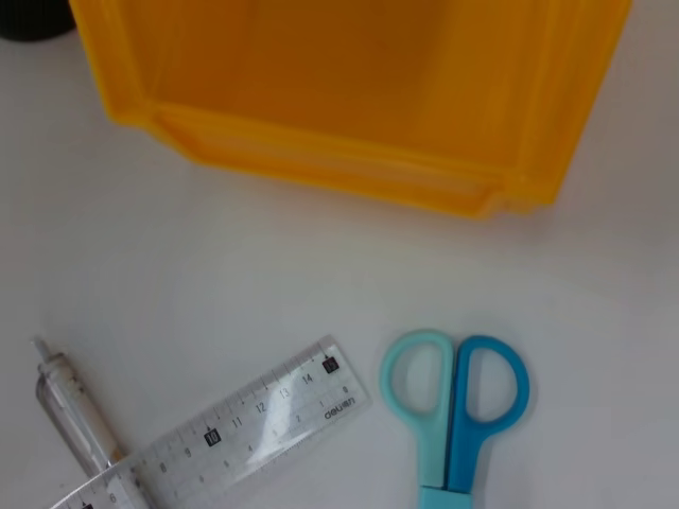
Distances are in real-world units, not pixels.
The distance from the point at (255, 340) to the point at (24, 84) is 15.3 centimetres.
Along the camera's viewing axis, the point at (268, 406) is 24.3 centimetres out.
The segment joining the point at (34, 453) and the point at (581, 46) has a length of 23.4 centimetres.
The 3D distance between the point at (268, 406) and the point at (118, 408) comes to 5.9 centimetres.
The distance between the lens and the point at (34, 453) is 24.7 centimetres.
